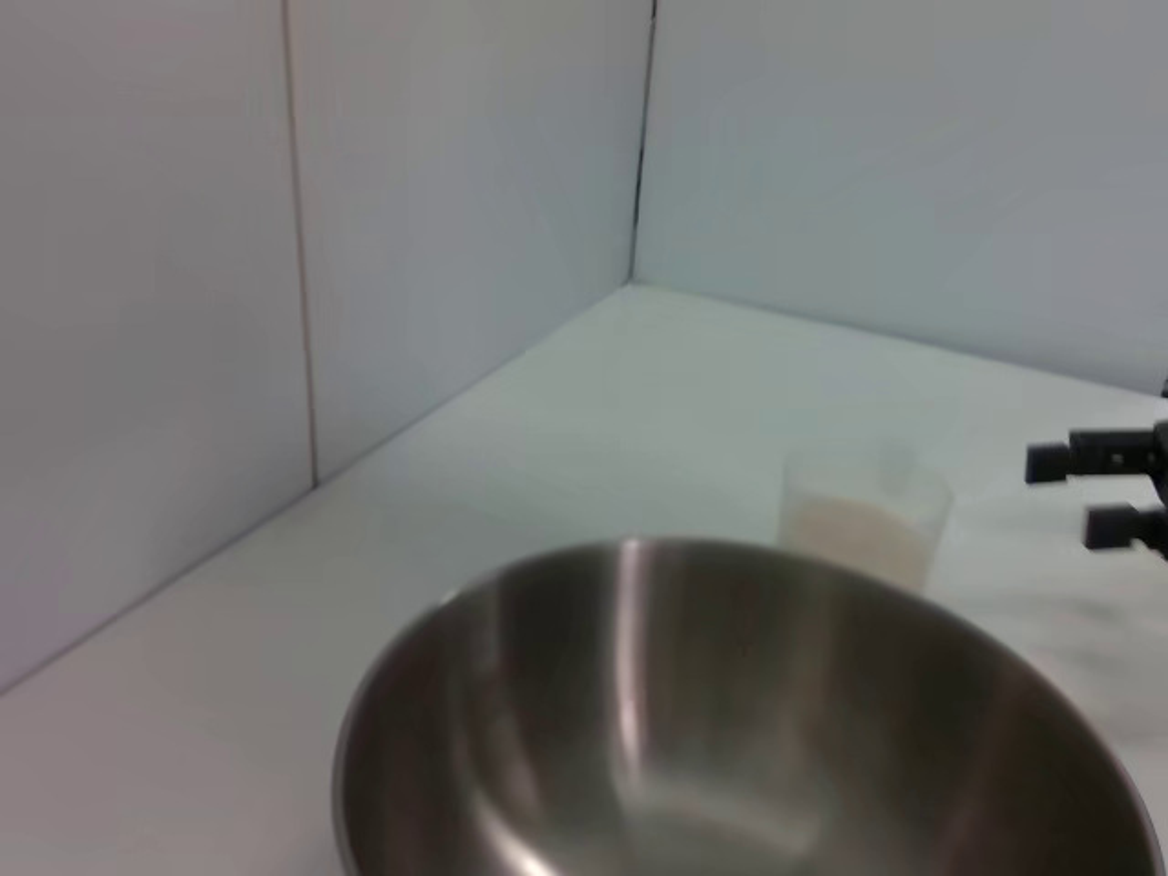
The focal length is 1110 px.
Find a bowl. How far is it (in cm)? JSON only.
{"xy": [732, 730], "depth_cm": 41.3}
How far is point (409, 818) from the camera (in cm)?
33.5
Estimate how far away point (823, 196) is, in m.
0.799
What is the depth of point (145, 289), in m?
0.443
